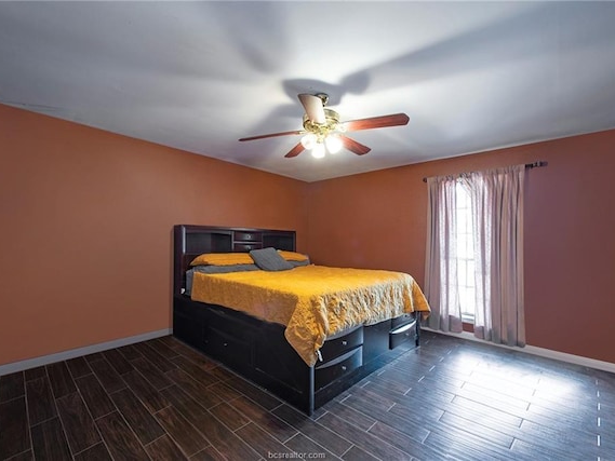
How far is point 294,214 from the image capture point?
541 centimetres

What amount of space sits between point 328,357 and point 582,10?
2.63 m

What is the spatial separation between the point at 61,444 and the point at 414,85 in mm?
3462

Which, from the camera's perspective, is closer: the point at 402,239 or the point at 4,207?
the point at 4,207

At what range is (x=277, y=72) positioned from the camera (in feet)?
6.35

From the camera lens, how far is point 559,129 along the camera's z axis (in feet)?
9.70

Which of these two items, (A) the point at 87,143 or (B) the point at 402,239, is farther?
(B) the point at 402,239

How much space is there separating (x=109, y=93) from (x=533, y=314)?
4922mm

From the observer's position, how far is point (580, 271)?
10.0ft

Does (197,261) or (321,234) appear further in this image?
(321,234)

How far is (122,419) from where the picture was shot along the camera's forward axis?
1.89 metres

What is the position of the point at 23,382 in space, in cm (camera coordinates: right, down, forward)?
(-249, 133, 228)

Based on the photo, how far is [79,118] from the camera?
2691 mm

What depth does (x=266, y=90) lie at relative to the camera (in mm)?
2162

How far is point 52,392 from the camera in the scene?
2.16 m

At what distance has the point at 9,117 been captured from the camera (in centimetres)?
242

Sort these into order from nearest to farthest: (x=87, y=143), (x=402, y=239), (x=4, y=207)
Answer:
(x=4, y=207) → (x=87, y=143) → (x=402, y=239)

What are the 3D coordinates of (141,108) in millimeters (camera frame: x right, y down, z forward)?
(-1573, -1149, 2499)

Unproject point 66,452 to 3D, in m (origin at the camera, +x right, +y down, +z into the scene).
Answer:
(-1.46, 1.35, 1.58)

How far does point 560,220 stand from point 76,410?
4.92m

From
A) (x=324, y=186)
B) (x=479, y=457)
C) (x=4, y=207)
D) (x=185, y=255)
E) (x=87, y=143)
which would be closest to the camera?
(x=479, y=457)

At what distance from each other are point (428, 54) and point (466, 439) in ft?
8.35

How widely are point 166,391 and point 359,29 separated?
2.99m
